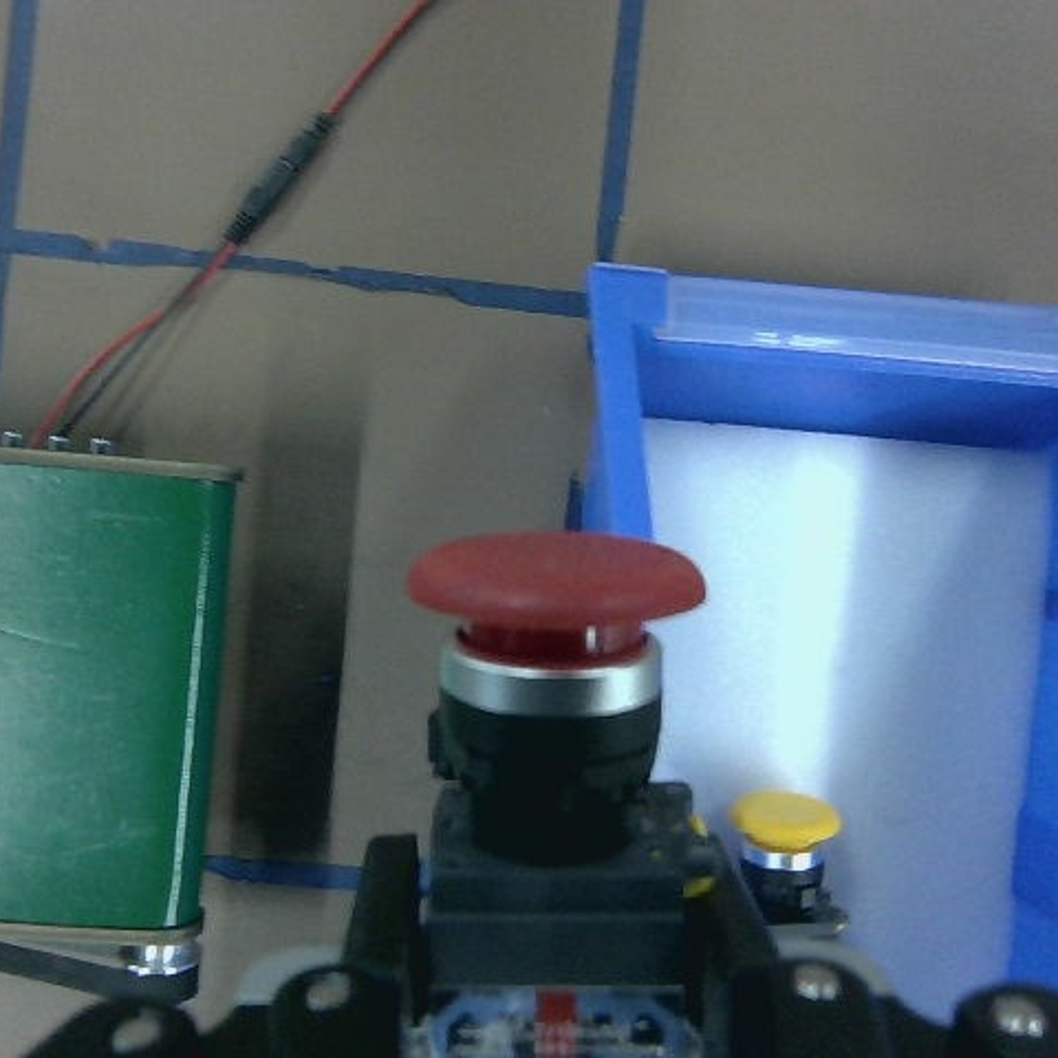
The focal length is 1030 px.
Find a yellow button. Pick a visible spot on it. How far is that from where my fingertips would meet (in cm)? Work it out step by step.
Where the fingertips would meet: pixel (542, 898), depth ≈ 16.0 cm
Yellow button: pixel (779, 821), depth ≈ 36.4 cm
Forward = object depth - fingertip depth = 36.4 - 16.0 = 20.4 cm
Right of the fingertips ≈ 9.9 cm
Down from the fingertips ≈ 4.6 cm
Distance = √(forward² + right² + down²) = √(20.4² + 9.9² + 4.6²) = 23.1 cm
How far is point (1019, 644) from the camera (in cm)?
39.1
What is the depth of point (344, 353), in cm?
40.7
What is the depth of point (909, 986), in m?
0.39
